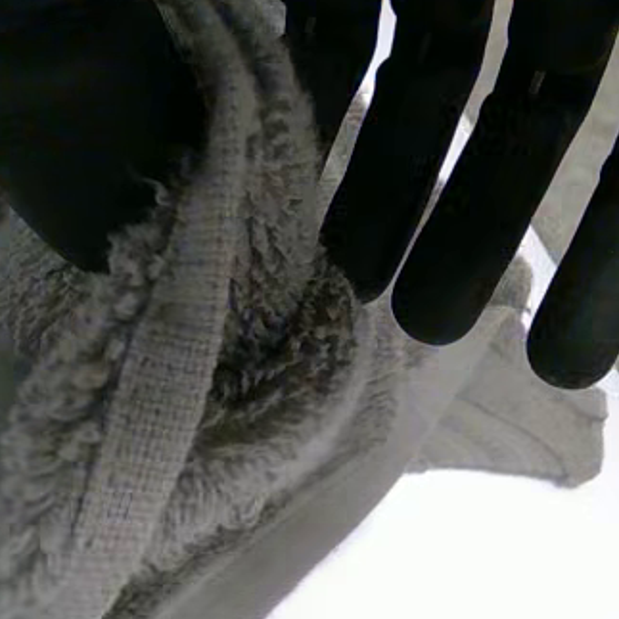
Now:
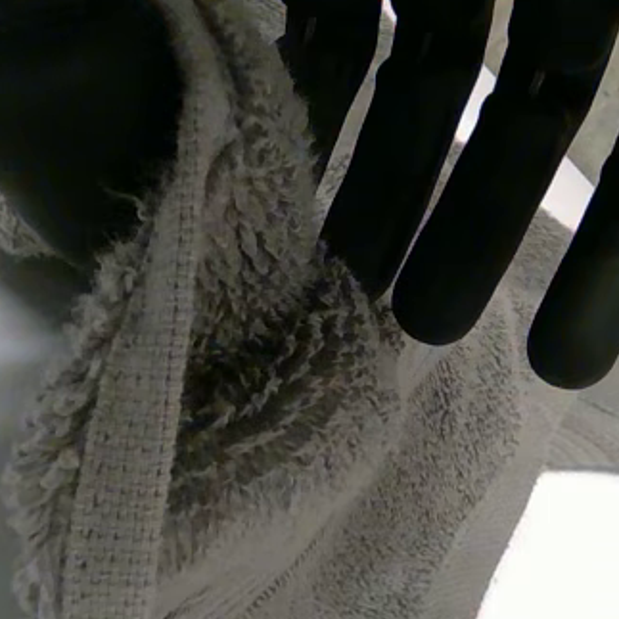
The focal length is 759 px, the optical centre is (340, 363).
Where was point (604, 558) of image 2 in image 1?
[428, 597]
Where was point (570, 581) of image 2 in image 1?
[380, 618]
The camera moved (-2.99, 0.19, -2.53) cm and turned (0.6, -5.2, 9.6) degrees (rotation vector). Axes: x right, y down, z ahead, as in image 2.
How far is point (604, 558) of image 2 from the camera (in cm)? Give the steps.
In image 1: (428, 597)
Lens distortion: small
Corrected for the turn = (428, 597) rotated by (-0.6, 5.2, -9.6) degrees = (538, 586)
Shift in x = 538 - 604 = -66 px
Pixels from centre = 538 - 340 = 198 px
Depth = (focal length * move right - pixels from centre * move ahead) / shift = (759 * (-2.99) - 198 * (-2.53)) / (-66) = (-2269.41 - (-500.94)) / (-66) = -1768.47 / (-66) = 26.8 cm
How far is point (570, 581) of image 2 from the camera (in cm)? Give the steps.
In image 1: (380, 618)
Lens distortion: small
Corrected for the turn = (380, 618) rotated by (-0.6, 5.2, -9.6) degrees = (493, 614)
Shift in x = 493 - 570 = -77 px
Pixels from centre = 493 - 340 = 153 px
Depth = (focal length * move right - pixels from centre * move ahead) / shift = (759 * (-2.99) - 153 * (-2.53)) / (-77) = (-2269.41 - (-387.09)) / (-77) = -1882.32 / (-77) = 24.4 cm
